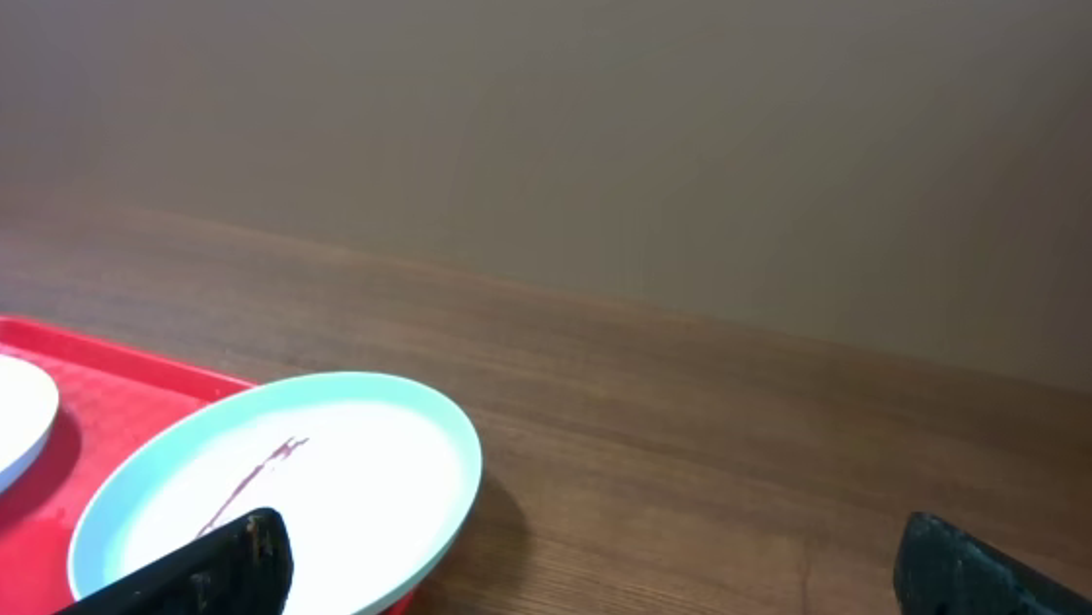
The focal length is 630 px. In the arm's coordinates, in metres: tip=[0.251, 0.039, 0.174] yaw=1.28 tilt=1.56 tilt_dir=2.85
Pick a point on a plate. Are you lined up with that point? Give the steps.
Plate: at (347, 448)
Spot straight below the gripper: below the picture
Offset right in the picture ≈ -0.123 m
Offset up in the picture ≈ 0.224 m
Picture right, in the arm's axes = (cos(yaw), sin(yaw)) = (cos(1.28), sin(1.28)) = (0.287, 0.958)
Picture up, in the arm's axes = (-sin(yaw), cos(yaw)) = (-0.958, 0.287)
Move = offset right × picture right + offset up × picture up = -0.123 × (0.287, 0.958) + 0.224 × (-0.958, 0.287) = (-0.250, -0.054) m
Target = tip + move = (0.251, 0.039) + (-0.250, -0.054) = (0.001, -0.015) m
Distance to move = √((-0.250)² + (-0.054)²) = 0.256 m
Lined up (within 0.02 m)? 0.256 ≥ 0.02, so no
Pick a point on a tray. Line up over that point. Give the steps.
Tray: at (129, 390)
Spot straight below the gripper: below the picture
Offset right in the picture ≈ -0.282 m
Offset up in the picture ≈ 0.272 m
Picture right, in the arm's axes = (cos(yaw), sin(yaw)) = (cos(1.28), sin(1.28)) = (0.287, 0.958)
Picture up, in the arm's axes = (-sin(yaw), cos(yaw)) = (-0.958, 0.287)
Move = offset right × picture right + offset up × picture up = -0.282 × (0.287, 0.958) + 0.272 × (-0.958, 0.287) = (-0.342, -0.192) m
Target = tip + move = (0.251, 0.039) + (-0.342, -0.192) = (-0.091, -0.153) m
Distance to move = √((-0.342)² + (-0.192)²) = 0.392 m
Already lined up (within 0.02 m)? 0.392 ≥ 0.02, so no
